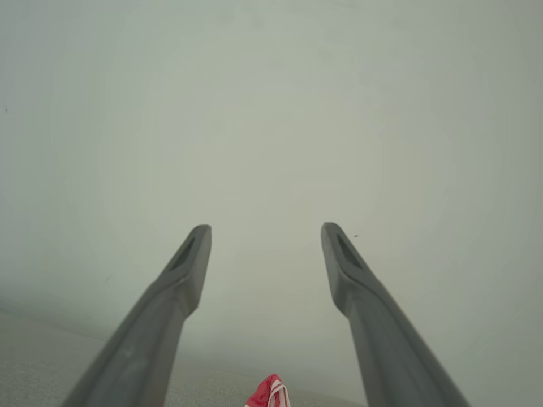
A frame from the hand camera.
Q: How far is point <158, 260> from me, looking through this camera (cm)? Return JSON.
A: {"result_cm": 48.8}
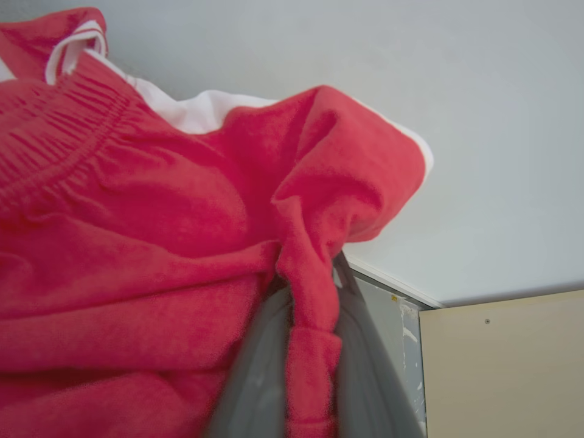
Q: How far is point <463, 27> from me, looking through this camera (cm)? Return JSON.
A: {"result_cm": 25.4}
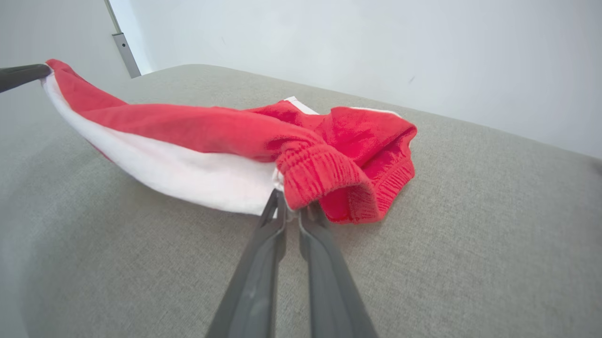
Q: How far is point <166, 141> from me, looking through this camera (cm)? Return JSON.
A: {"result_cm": 15.9}
